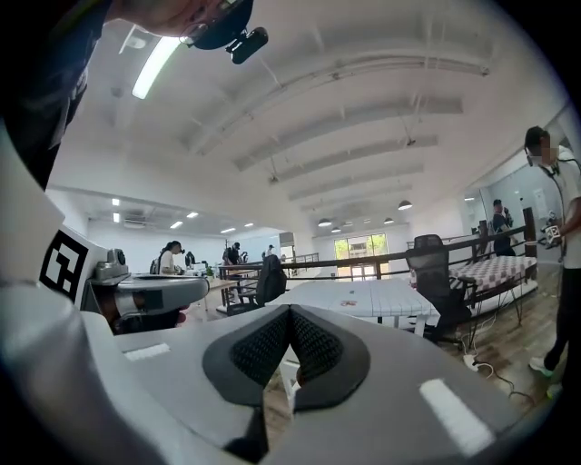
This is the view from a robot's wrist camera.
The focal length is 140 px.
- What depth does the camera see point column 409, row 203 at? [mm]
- 3616 mm
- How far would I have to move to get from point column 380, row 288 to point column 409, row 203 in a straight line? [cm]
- 428.1 cm
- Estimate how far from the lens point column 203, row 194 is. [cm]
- 254.8 cm
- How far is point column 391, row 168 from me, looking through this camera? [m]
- 3.910 m
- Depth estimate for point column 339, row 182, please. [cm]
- 488.6 cm
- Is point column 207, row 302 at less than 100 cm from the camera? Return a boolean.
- False
